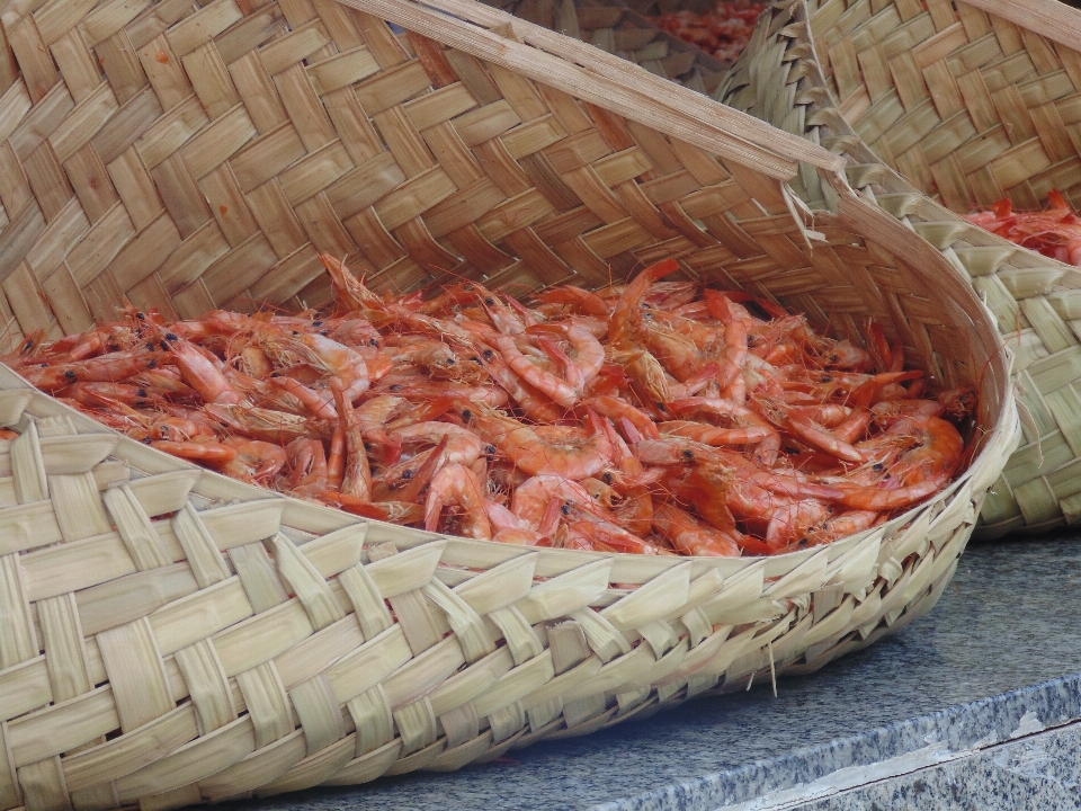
The depth of the pink shrimp @ (693, 534) is 67 cm.
Measured point to point, the pink shrimp @ (693, 534) and the orange shrimp @ (541, 449) are 7 cm apart.
